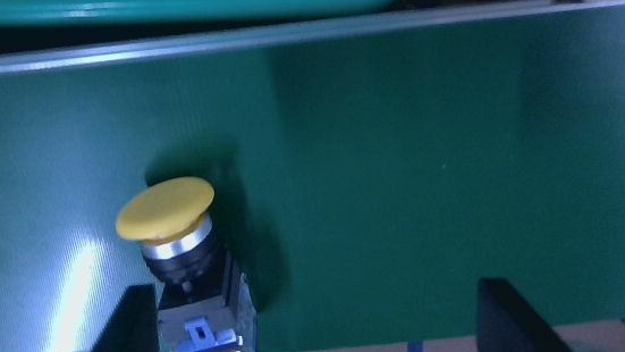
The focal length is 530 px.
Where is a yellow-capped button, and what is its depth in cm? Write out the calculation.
Location: (167, 208)
Edges: (120, 236), (210, 184)
Apparent size = √((210 - 120)² + (236 - 184)²) = 104 px
Physical size ≈ 3.8 cm
Depth = focal length · physical size / apparent size = 530 · 3.8 / 104 = 19.4 cm
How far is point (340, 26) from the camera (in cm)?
20.6
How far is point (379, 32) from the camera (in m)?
0.197
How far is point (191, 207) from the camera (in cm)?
19.1
